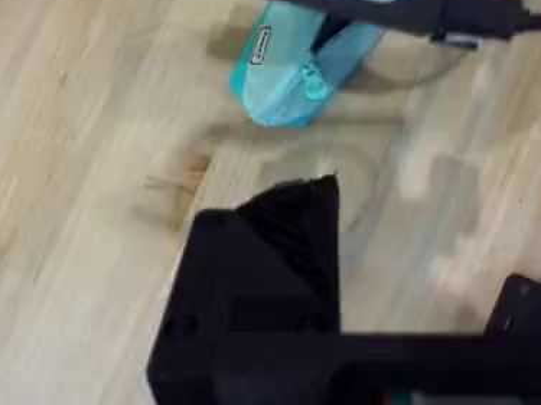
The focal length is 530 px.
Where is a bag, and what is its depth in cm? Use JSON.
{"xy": [293, 61], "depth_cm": 39.2}
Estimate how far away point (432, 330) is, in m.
0.48
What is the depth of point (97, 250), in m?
0.46
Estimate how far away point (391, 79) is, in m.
0.48
